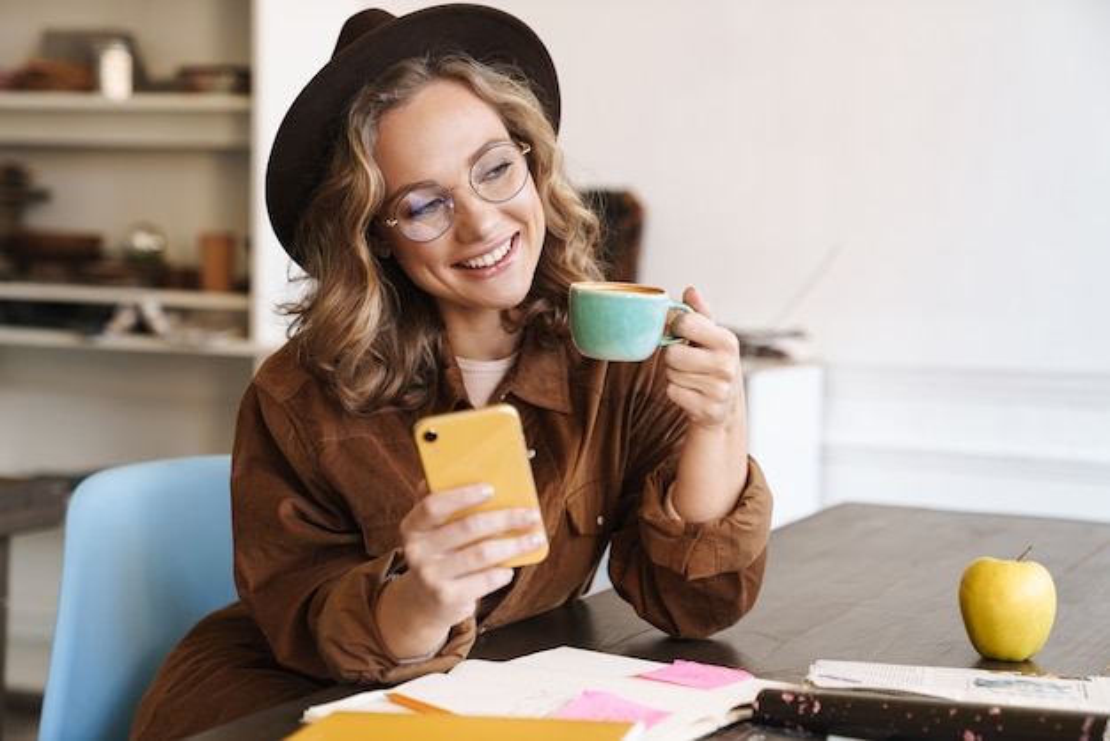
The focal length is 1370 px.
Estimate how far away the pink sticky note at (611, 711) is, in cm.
120.9
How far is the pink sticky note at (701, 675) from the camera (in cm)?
134.6
